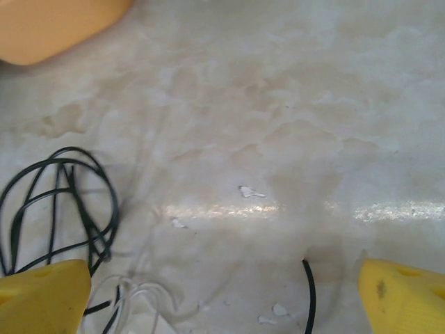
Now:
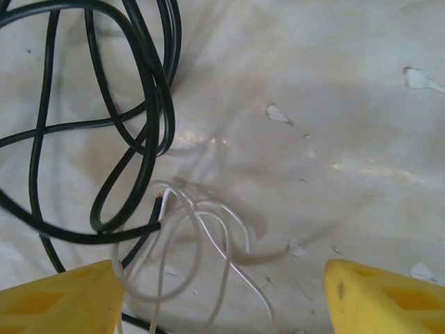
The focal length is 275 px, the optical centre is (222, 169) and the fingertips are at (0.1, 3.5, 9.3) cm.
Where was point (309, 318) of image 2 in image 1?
out of view
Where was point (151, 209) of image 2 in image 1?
[114, 293]
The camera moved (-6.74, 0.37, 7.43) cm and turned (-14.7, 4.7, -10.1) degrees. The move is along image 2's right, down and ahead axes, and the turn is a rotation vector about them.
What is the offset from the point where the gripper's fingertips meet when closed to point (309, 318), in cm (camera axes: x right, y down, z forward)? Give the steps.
Same point in image 1: out of view, so can't triangulate
Depth by eye ≈ 11.2 cm
Right of the camera = (x − centre x) × depth ÷ focal length = (309 − 222) × 11.2 ÷ 275 = 3.5 cm
Down from the camera = (y − centre y) × depth ÷ focal length = (318 − 169) × 11.2 ÷ 275 = 6.1 cm
Offset = (right, down, depth) − fingertips = (3.5, 6.1, 11.2) − (0.1, 3.5, 9.3) = (3.4, 2.6, 1.9) cm
Would the fingertips close on that exact spot? no
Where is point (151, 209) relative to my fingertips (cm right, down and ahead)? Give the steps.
Same point in image 1: (114, 293)
Lens distortion: small
Corrected for the turn = (114, 293) rotated by (14.7, -4.7, 10.1) degrees = (82, 197)
Parallax in x = 82 − 151 = -69 px
Pixels from centre = 82 − 222 = -140 px
Depth = (focal length × move right − pixels from centre × move ahead) ÷ parallax = (275 × (-6.74) − (-140) × 7.43) ÷ (-69) = (-1853.5 − (-1040.2)) ÷ (-69) = -813.3 ÷ (-69) = 11.8 cm
Right of the camera = (x − centre x) × depth ÷ focal length = (151 − 222) × 11.8 ÷ 275 = -3.0 cm
Down from the camera = (y − centre y) × depth ÷ focal length = (209 − 169) × 11.8 ÷ 275 = 1.7 cm
Offset = (right, down, depth) − fingertips = (-3.0, 1.7, 11.8) − (0.1, 3.5, 9.3) = (-3.1, -1.8, 2.5) cm
Would the fingertips close on that exact spot? no
